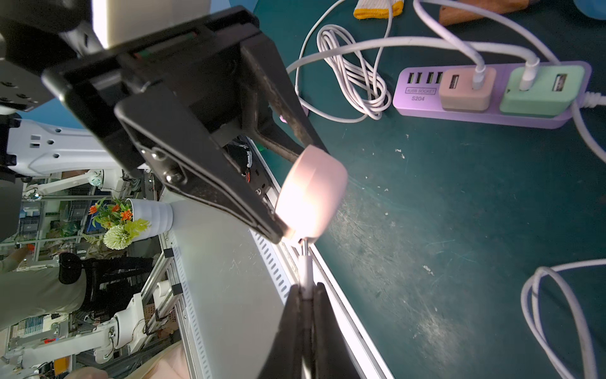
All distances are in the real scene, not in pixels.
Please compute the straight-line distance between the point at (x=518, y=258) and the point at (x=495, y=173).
8.5 centimetres.
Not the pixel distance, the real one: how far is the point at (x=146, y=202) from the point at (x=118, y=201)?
7.0 centimetres.
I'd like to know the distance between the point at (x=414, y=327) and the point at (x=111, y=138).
35.2 centimetres.
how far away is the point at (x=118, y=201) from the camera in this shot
66.6 centimetres.
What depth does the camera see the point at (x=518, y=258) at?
22.0 centimetres.
